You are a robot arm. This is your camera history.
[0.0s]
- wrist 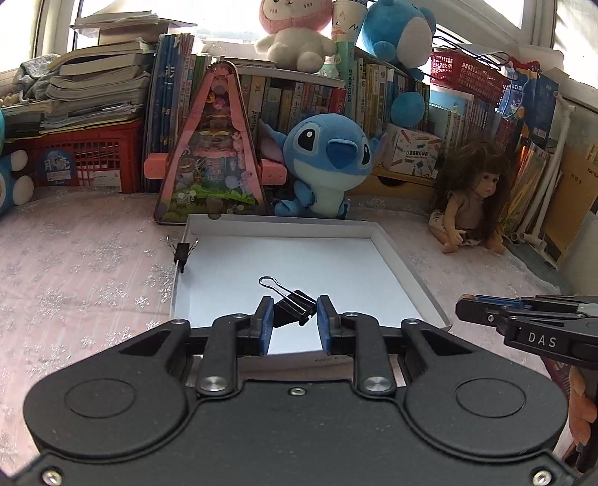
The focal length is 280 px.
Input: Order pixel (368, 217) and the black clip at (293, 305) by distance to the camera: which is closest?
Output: the black clip at (293, 305)
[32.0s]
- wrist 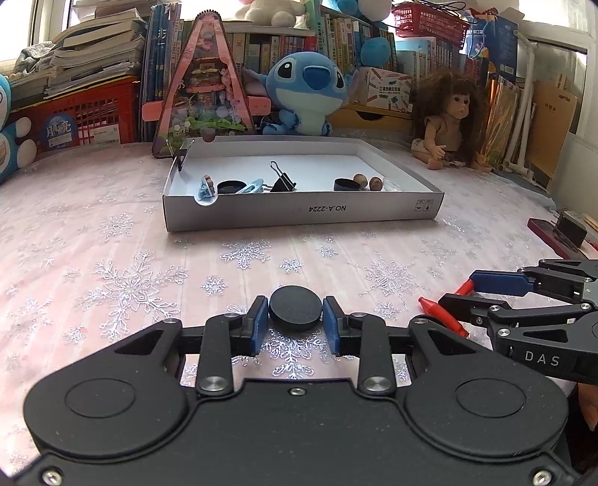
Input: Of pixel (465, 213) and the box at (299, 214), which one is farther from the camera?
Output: pixel (465, 213)
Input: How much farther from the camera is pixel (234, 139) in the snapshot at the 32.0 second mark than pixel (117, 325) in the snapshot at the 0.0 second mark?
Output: 18.2 cm
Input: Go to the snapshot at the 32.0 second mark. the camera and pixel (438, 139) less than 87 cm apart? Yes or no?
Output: yes
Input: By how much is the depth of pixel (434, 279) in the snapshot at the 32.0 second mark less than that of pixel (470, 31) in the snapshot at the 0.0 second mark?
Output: 30.6 cm
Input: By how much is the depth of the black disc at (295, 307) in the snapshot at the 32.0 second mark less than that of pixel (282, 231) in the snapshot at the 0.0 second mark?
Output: 25.8 cm
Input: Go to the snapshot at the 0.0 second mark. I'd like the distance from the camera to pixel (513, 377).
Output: 4.9 cm
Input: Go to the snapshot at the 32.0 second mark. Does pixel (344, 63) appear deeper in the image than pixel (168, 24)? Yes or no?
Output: yes
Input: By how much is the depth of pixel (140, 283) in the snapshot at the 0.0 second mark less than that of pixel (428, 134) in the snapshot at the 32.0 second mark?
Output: 24.9 cm
